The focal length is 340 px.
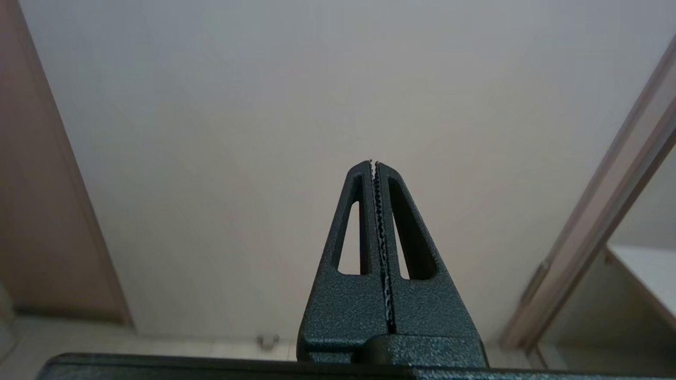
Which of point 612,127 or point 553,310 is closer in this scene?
point 612,127

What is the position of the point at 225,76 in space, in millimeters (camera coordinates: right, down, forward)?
(-167, -169, 495)

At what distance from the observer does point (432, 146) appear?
560 millimetres

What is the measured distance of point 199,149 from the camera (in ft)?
1.827

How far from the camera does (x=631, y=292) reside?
0.702 meters

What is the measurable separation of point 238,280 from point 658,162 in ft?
2.595

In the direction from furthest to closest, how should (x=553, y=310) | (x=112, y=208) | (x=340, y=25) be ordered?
1. (x=553, y=310)
2. (x=112, y=208)
3. (x=340, y=25)

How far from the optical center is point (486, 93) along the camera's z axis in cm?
51.3

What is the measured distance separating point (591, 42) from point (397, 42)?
275mm

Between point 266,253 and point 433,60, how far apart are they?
1.519ft

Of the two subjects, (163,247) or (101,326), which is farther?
(101,326)

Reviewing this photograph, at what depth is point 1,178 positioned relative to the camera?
64.1 cm

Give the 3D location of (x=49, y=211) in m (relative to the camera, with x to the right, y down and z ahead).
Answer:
(-0.593, 0.042, 0.684)

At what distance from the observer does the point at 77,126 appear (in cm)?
53.3

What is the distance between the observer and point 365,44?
0.475 meters

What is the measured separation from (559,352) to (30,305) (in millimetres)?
1302

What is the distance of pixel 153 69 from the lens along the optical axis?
489mm

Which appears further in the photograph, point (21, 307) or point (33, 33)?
point (21, 307)

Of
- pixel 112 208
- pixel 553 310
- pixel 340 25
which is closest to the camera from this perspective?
pixel 340 25

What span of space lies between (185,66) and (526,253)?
708 millimetres

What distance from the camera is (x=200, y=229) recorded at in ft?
2.119

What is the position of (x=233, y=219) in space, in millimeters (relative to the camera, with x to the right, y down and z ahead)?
(-200, 53, 635)

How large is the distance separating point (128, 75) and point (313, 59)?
0.273m
